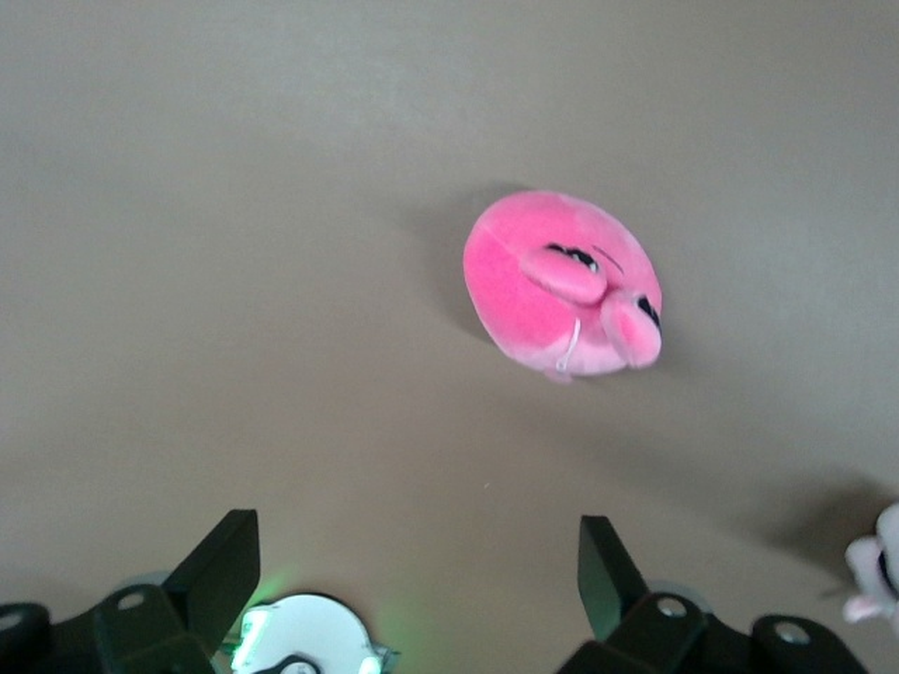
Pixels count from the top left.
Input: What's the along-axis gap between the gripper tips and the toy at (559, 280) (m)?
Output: 0.215 metres
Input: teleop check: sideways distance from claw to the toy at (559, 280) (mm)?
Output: right: 82 millimetres
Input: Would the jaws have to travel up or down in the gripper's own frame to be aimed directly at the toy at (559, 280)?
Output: up
